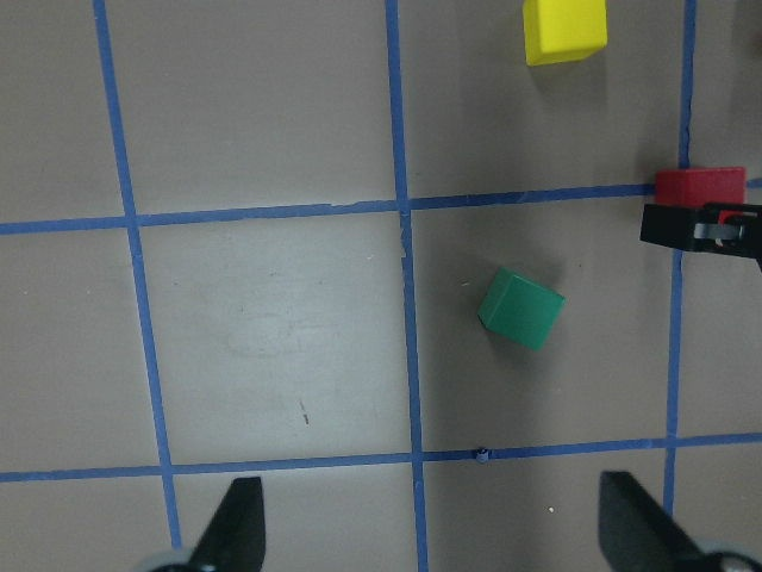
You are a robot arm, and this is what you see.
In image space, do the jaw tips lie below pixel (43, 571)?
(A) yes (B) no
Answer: B
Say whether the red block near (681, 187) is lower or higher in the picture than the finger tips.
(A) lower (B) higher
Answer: B
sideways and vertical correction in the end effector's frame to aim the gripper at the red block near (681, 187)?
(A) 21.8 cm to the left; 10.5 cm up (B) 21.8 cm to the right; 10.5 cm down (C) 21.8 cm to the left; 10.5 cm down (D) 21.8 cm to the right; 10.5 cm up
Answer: D
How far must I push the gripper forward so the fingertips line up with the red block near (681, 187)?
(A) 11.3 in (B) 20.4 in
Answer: A
